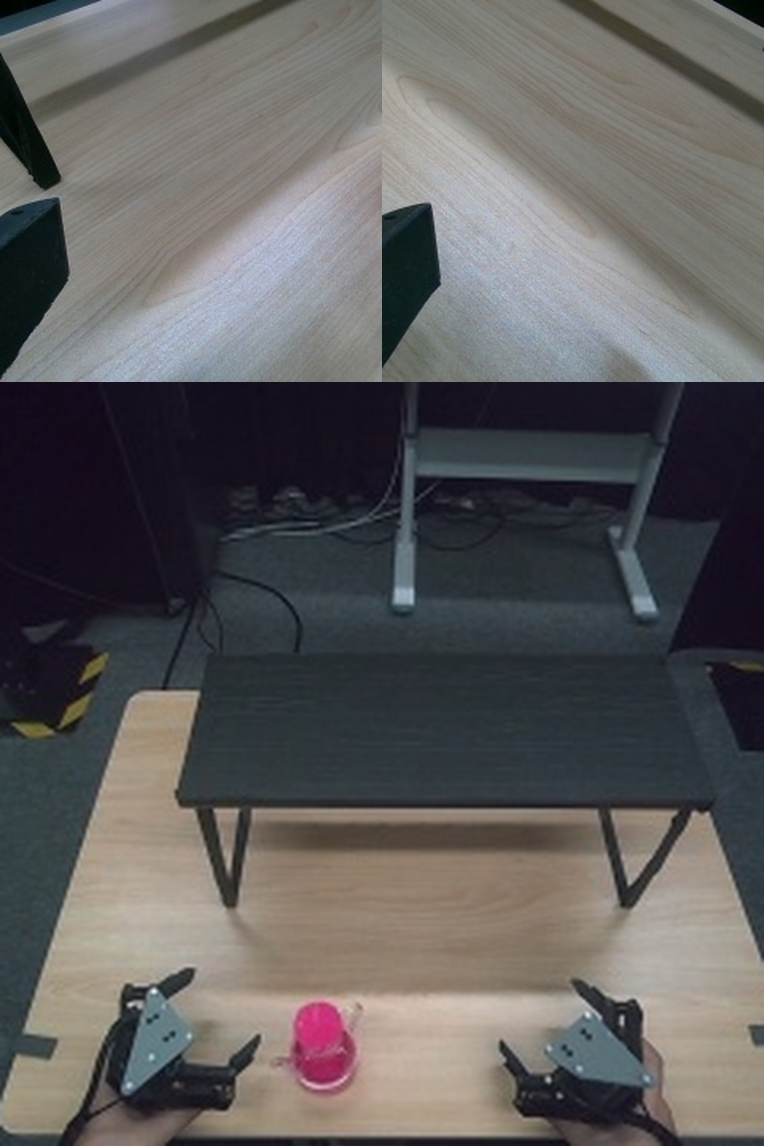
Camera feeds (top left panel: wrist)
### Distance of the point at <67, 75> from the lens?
Its depth is about 325 millimetres.

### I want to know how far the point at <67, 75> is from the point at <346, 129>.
~252 millimetres

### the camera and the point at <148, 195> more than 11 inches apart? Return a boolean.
false

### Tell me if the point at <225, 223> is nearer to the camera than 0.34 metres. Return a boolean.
true

